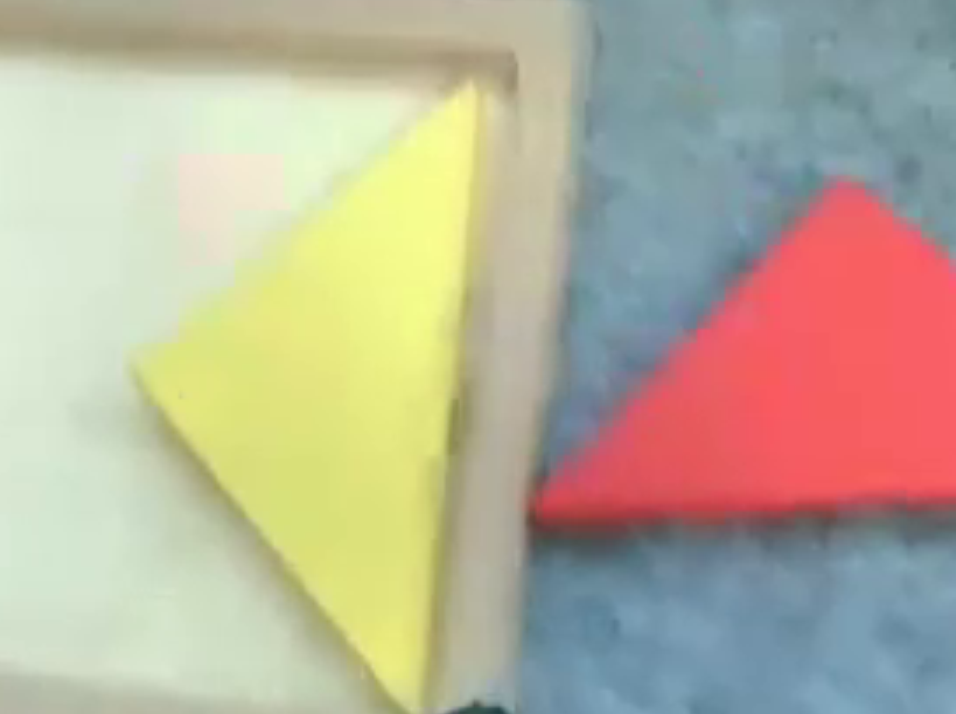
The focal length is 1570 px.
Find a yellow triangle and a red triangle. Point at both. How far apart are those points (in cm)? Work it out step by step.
Yellow triangle: at (309, 383), depth: about 23.3 cm
Red triangle: at (863, 376), depth: about 22.7 cm
Gap across the image: about 8.1 cm
Depth gap = 23.3 - 22.7 = 0.6 cm
Total distance = sqrt(gap across the image^2 + depth gap^2) = sqrt(8.1^2 + 0.6^2) = 8.1 cm
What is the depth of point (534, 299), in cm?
23.4
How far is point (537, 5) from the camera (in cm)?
24.6
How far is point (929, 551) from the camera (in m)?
0.227
